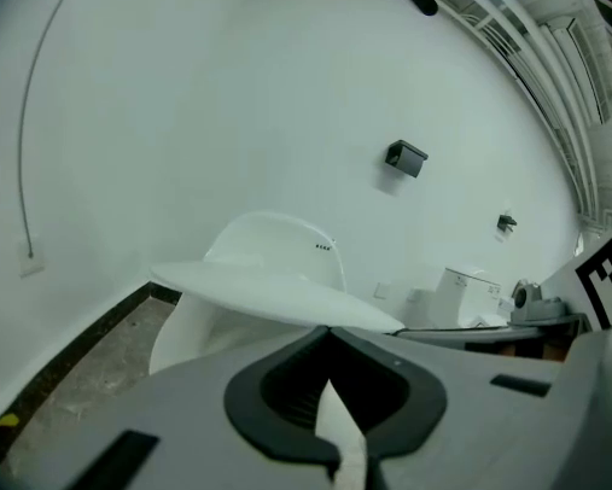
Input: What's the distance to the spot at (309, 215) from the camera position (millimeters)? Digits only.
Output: 843
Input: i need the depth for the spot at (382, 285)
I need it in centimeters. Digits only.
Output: 95.9
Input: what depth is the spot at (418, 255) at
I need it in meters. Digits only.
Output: 0.945
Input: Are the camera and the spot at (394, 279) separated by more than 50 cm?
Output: yes
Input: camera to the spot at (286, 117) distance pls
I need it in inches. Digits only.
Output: 28.9
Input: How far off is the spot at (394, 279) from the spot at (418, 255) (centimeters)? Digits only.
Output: 20.7
